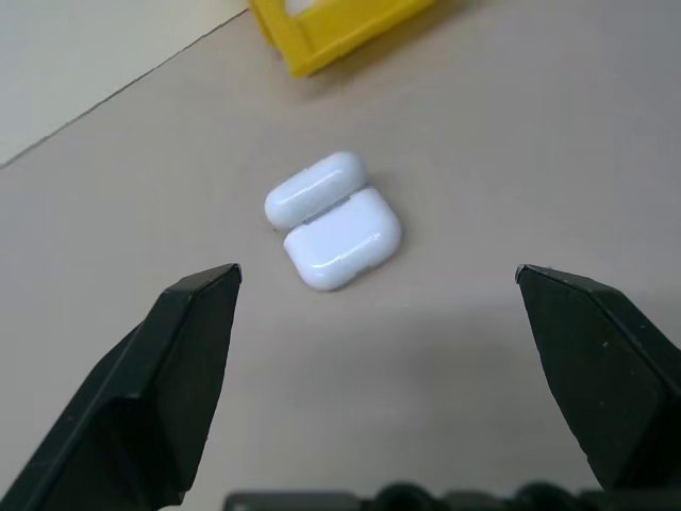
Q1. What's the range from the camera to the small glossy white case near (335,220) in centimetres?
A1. 17.5

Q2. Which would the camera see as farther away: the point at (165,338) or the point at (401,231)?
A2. point at (401,231)

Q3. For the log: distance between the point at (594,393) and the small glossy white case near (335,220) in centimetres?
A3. 11.9

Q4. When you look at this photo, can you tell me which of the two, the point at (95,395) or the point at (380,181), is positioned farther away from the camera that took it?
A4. point at (380,181)

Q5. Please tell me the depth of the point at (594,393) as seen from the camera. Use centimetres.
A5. 7.4

